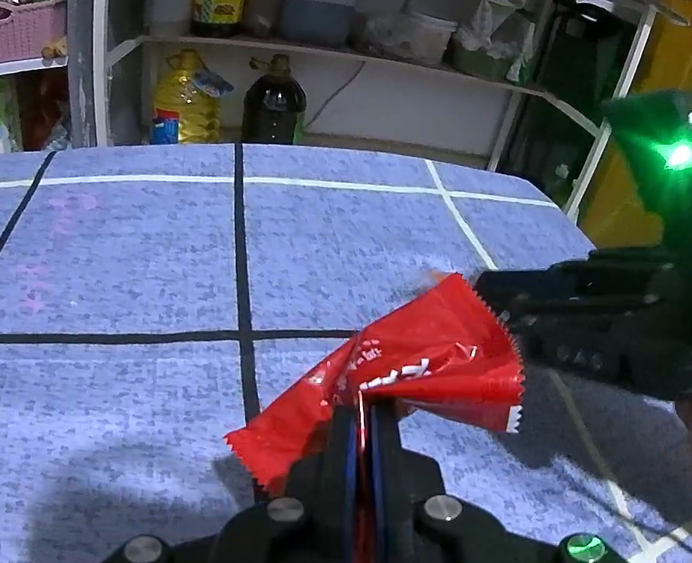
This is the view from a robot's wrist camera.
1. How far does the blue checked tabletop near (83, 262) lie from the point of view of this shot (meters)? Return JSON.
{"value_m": 0.237}
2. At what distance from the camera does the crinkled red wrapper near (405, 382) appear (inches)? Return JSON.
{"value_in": 4.7}
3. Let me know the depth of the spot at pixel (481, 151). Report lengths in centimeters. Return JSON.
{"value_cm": 135.3}
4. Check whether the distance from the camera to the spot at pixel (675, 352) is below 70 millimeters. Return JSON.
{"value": false}
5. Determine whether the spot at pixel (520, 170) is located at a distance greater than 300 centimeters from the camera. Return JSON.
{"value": false}
